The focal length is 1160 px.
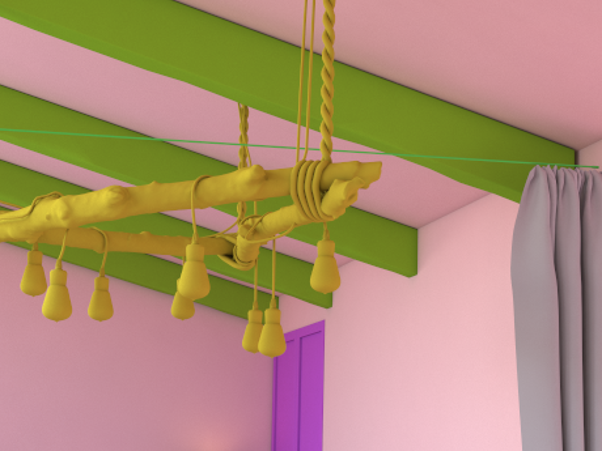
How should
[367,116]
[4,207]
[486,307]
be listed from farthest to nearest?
[4,207] > [486,307] > [367,116]

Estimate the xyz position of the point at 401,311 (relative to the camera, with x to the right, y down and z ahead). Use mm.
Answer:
(624, 541, 7250)

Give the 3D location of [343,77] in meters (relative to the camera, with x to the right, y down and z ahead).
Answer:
(0.18, -0.61, 4.94)

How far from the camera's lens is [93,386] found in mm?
10029

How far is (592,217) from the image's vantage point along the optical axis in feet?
15.8

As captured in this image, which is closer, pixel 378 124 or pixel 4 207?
pixel 378 124

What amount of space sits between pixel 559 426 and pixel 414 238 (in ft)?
8.35

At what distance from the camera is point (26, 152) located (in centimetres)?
791

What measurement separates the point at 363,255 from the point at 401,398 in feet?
3.07

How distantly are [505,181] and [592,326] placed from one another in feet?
2.43

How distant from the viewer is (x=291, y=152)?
631 centimetres

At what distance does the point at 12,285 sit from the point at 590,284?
6.41 m

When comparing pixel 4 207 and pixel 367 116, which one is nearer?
pixel 367 116

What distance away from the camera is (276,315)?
13.7 ft

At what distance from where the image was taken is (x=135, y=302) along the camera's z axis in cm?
1026

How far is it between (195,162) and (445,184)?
1526 millimetres

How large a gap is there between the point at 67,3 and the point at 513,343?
2619 millimetres

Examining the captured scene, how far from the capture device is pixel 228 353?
10.4 meters

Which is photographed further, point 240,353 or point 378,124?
point 240,353

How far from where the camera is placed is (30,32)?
222 inches

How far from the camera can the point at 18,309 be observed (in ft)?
32.8

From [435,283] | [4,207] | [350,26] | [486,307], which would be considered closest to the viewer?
[350,26]

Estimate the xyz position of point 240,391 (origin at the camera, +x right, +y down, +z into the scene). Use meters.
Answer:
(-0.55, 1.49, 10.36)
